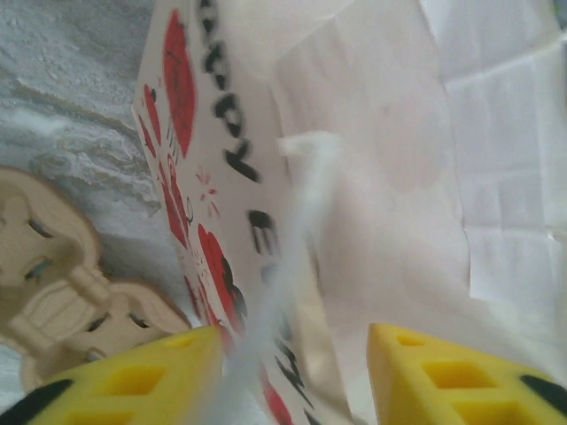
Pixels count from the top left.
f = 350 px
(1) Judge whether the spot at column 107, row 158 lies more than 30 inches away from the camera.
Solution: No.
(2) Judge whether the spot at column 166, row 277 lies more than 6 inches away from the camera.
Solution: Yes.
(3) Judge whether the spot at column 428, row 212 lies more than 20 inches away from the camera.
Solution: No.
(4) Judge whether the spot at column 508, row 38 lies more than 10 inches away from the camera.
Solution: No.
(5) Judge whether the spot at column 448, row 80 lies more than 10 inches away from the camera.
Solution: No.
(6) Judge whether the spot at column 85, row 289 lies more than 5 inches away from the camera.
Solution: Yes.
